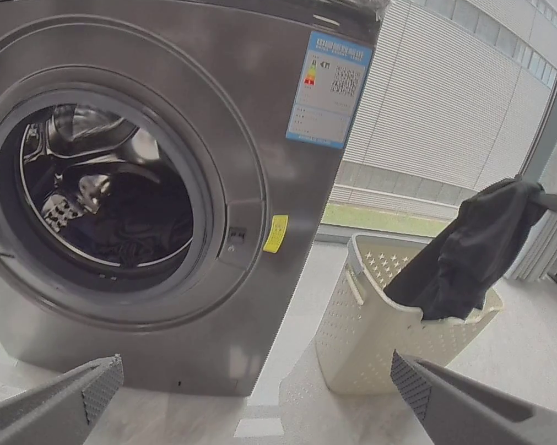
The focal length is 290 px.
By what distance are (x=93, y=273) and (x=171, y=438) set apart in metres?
0.381

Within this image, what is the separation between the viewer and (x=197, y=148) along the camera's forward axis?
29.3 centimetres

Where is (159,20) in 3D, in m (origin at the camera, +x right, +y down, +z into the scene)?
(-0.105, -0.185, 0.211)

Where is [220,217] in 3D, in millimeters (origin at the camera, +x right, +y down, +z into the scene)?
(-70, -6, 342)

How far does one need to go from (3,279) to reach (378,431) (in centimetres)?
85.5

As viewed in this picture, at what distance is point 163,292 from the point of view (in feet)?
1.294

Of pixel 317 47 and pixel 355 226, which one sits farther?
pixel 355 226

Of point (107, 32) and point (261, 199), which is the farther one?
point (261, 199)

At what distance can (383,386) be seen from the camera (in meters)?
0.664

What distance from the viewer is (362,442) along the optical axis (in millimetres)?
565

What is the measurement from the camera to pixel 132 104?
25.3 cm

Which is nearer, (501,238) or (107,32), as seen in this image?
(107,32)

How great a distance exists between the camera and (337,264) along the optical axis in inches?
46.00

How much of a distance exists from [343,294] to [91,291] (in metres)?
0.523

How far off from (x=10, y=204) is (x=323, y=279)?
971mm

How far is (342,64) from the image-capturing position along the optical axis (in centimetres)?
25.7

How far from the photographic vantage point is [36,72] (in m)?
0.217

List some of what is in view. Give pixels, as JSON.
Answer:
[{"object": "drum", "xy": [98, 195]}]
